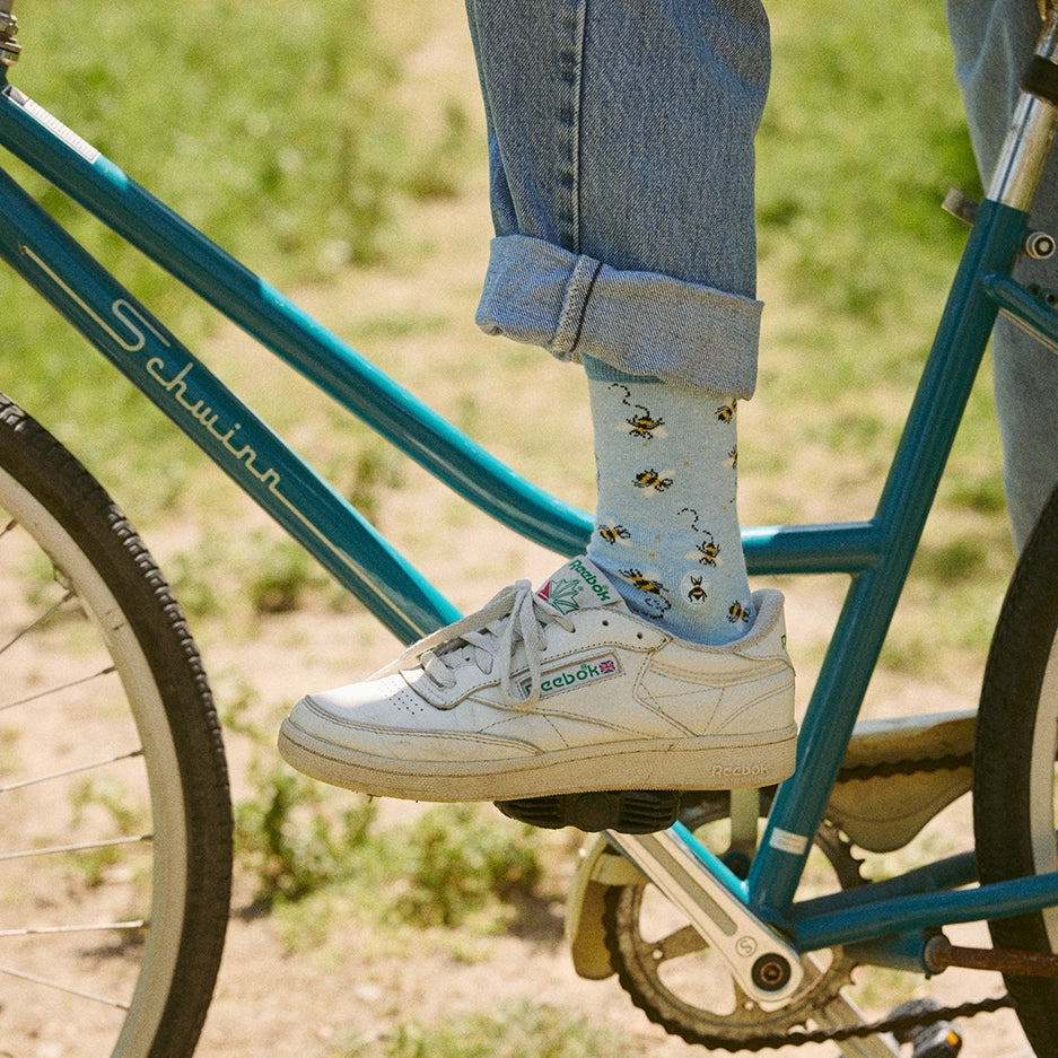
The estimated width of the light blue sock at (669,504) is 0.076 m.
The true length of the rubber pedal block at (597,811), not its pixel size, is 0.102 m.
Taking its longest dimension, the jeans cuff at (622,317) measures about 0.144 m.
